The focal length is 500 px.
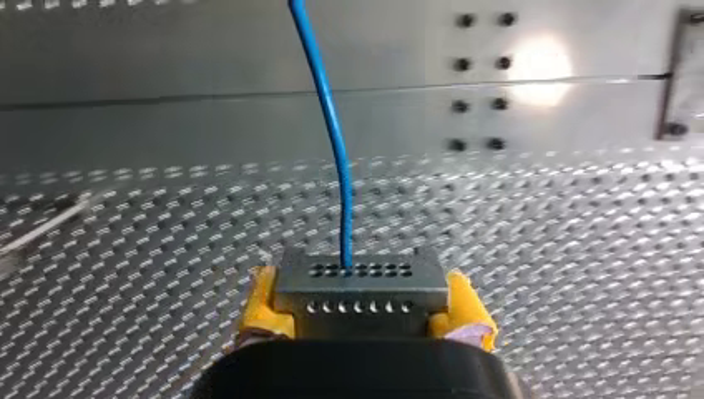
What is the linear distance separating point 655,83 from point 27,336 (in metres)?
0.56

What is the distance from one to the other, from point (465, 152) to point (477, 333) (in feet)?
0.92

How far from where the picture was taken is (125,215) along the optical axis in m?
0.41

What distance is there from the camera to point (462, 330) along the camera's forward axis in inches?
5.27

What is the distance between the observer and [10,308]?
1.413 ft

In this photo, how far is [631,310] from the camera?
0.45 m

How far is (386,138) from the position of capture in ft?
1.29

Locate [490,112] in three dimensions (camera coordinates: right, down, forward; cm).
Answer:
(10.6, -7.9, 38.9)

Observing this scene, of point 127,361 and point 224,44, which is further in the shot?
point 127,361

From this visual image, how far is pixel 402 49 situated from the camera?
37.3cm

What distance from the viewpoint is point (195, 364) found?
45.2 centimetres

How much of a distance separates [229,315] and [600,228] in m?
0.32

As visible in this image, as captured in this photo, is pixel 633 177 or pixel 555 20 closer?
pixel 555 20

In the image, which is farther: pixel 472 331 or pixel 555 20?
pixel 555 20

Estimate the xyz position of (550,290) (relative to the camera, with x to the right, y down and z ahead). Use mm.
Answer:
(171, 67, 437)

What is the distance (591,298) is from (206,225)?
33.8 centimetres

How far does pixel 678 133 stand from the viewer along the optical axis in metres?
0.39

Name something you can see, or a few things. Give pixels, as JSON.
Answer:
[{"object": "blue cable", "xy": [329, 125]}, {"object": "grey connector", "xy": [361, 275]}]
